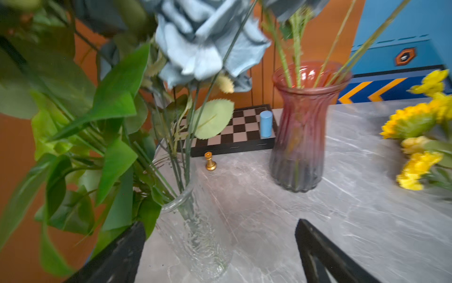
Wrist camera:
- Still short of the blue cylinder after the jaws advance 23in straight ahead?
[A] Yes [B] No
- B
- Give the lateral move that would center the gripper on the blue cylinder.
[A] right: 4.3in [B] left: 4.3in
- A
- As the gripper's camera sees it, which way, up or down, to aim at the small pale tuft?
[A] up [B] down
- A
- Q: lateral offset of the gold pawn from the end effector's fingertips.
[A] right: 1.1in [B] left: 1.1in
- B
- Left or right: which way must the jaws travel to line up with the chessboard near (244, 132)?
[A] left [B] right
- B
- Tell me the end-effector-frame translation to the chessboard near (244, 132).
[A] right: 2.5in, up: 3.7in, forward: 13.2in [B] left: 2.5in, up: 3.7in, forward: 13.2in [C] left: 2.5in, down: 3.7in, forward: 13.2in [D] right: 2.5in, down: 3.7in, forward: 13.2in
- D
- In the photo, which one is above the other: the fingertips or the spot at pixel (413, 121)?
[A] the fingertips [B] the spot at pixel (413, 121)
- B
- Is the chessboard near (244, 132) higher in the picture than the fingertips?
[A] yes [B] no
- A
